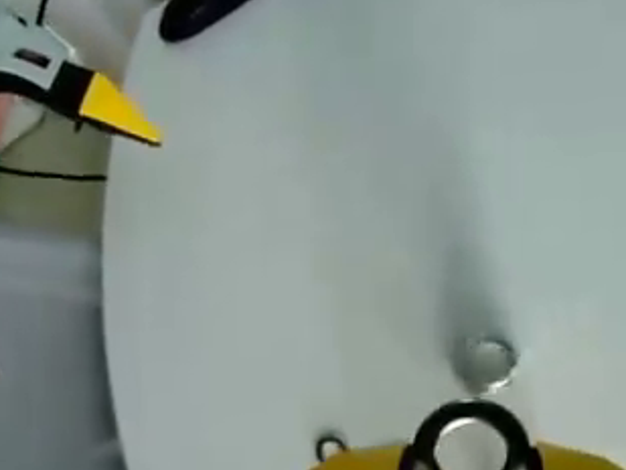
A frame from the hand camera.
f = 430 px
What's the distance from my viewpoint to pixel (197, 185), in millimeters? 287 millimeters.
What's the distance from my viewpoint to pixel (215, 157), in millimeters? 289 millimeters.
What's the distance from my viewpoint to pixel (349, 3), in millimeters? 298 millimeters.
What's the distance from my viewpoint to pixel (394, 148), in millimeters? 244 millimeters.
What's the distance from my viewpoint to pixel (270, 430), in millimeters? 221 millimeters.
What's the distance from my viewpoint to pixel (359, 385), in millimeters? 211 millimeters.
